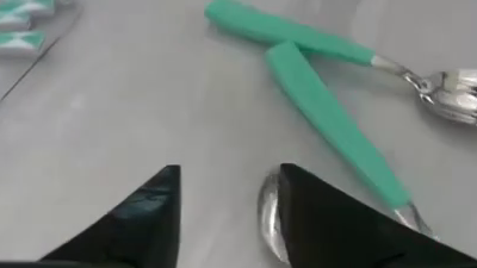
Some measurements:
- What's the horizontal offset of the spoon at x=475, y=97 from the tool tip in this view? Tell me briefly.
- Maybe 13.5 cm to the right.
- distance from fingertips to the plain teal handle at x=323, y=112? Tell me briefly.
- I'd put it at 11.3 cm.
- tcp to the spoon at x=475, y=97 along the approach axis, how far
Tell me briefly.
- It's 9.0 cm.
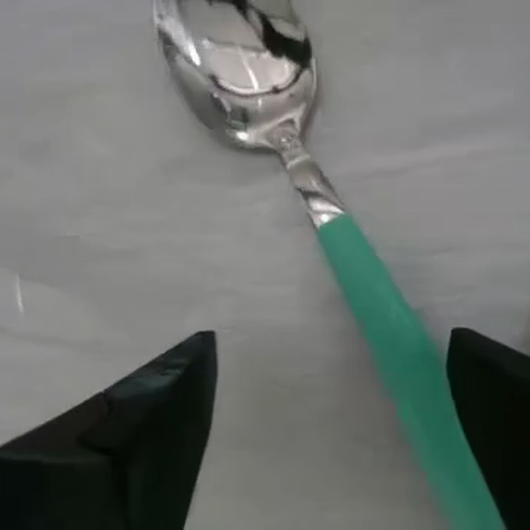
- What's the horizontal offset of the spoon at x=234, y=41 from the tool tip in this view? Tell me briefly.
- Maybe 2.4 cm to the left.
- distance from fingertips to the teal-green handle at x=401, y=340? Tell me briefly.
- I'd put it at 2.1 cm.
- tcp to the spoon at x=234, y=41 along the approach axis, how far
Tell me briefly.
- It's 5.2 cm.
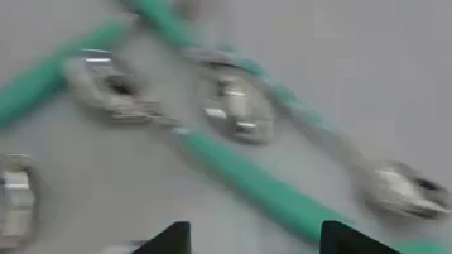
- What's the horizontal offset of the plain teal handle at x=1, y=106 from the tool tip in this view? Tell me briefly.
- Maybe 13.6 cm to the left.
- tcp to the plain teal handle at x=1, y=106 along the approach axis, how far
Tell me briefly.
- It's 13.8 cm.
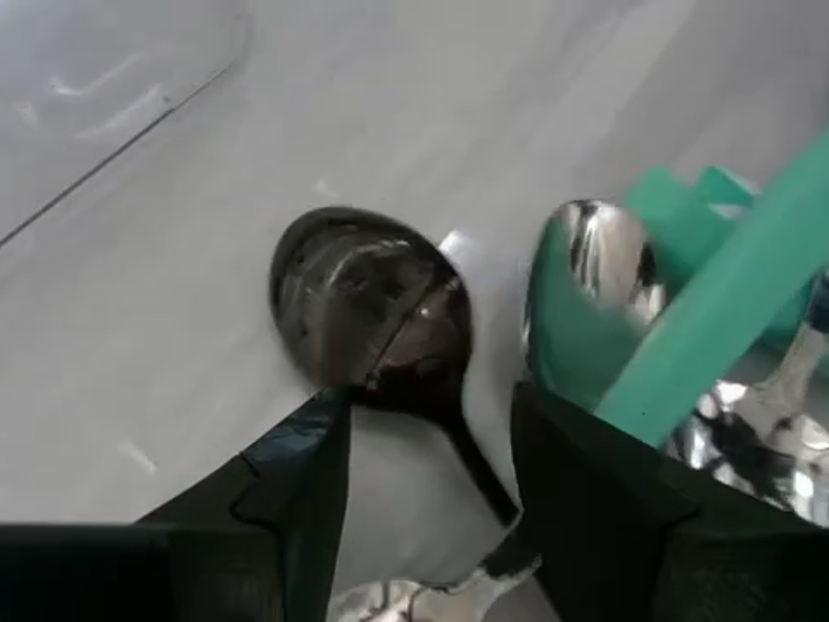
- What's the horizontal offset of the dark spoon at x=368, y=291 from the tool tip in this view? Tell me briefly.
- Maybe 1.1 cm to the left.
- tcp to the dark spoon at x=368, y=291 along the approach axis, how far
Tell me briefly.
- It's 1.0 cm.
